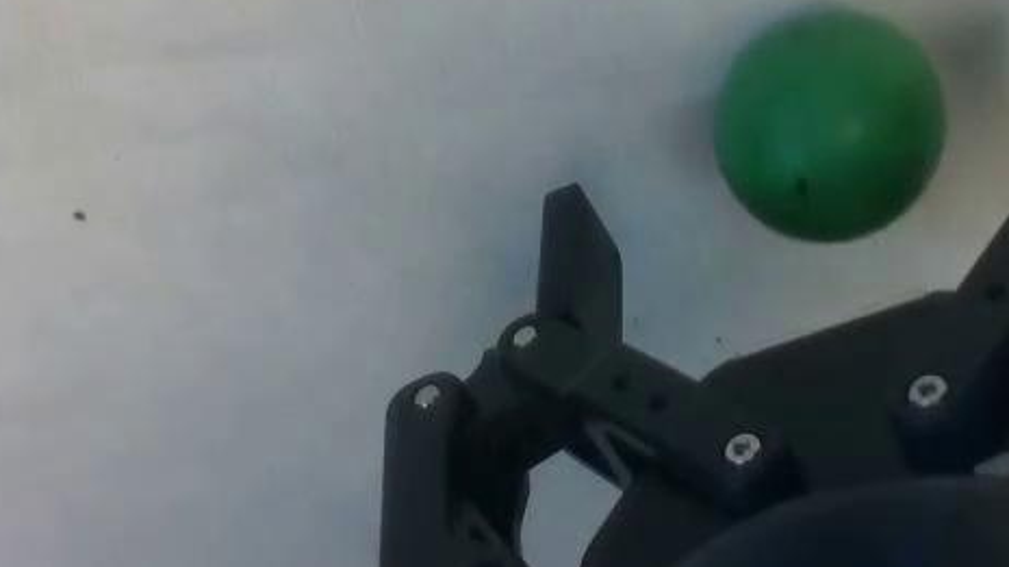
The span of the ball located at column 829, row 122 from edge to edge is 4 cm.
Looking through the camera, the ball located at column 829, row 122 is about 23 cm away.
